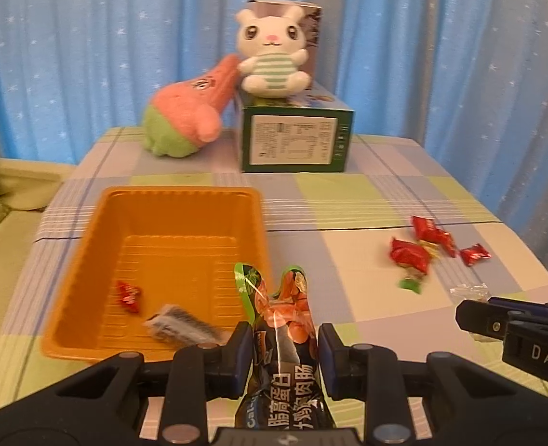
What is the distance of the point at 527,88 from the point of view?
0.815m

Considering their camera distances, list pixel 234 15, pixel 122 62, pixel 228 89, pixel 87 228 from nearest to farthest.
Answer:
pixel 87 228 → pixel 228 89 → pixel 234 15 → pixel 122 62

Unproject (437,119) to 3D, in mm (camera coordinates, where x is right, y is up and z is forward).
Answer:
(474, 309, 947)

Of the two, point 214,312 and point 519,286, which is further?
point 519,286

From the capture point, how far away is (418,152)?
85.5 centimetres

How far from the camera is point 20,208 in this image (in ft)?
3.505

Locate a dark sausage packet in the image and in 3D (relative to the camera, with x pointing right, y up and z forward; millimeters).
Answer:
(282, 324), at (4, -43, 148)

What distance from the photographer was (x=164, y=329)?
341 mm

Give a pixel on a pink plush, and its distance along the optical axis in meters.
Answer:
(191,106), 0.648 meters

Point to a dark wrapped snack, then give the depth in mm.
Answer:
(183, 324), 346 mm

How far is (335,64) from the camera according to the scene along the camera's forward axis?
0.834 meters

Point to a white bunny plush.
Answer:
(270, 58)

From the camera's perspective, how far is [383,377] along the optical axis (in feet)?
0.261

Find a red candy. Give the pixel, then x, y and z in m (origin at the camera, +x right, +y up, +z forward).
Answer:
[129,295], at (-0.163, -0.080, 0.376)

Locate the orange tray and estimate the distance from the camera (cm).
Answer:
(181, 207), 48.2 cm

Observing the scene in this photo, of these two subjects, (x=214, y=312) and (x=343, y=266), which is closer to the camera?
(x=214, y=312)

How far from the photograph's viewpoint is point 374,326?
1.300 ft

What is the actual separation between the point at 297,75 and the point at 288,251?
0.321 meters

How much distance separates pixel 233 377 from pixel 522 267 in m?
0.599

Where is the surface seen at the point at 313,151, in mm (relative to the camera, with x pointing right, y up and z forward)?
(73, 135, 666)

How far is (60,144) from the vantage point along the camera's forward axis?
3.791 feet

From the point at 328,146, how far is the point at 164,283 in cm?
40.5

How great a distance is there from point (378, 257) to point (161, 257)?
0.989ft
